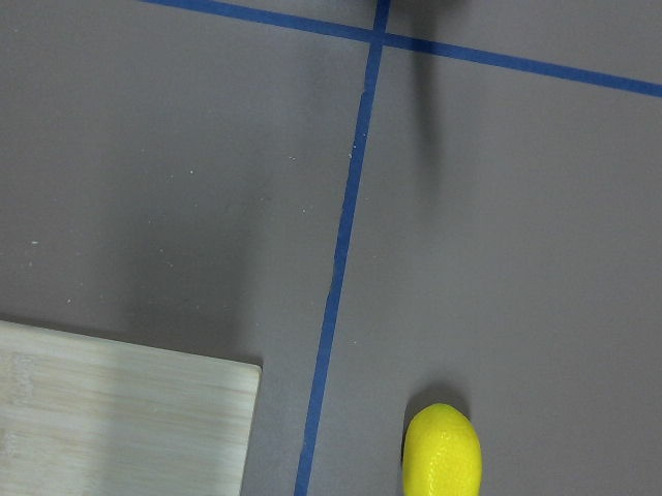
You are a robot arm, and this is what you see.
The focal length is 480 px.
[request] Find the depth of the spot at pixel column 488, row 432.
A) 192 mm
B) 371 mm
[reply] B) 371 mm
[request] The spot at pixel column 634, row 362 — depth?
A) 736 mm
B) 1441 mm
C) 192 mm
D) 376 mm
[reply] D) 376 mm
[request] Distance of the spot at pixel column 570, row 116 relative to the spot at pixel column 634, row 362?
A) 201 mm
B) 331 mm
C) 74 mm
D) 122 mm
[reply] A) 201 mm
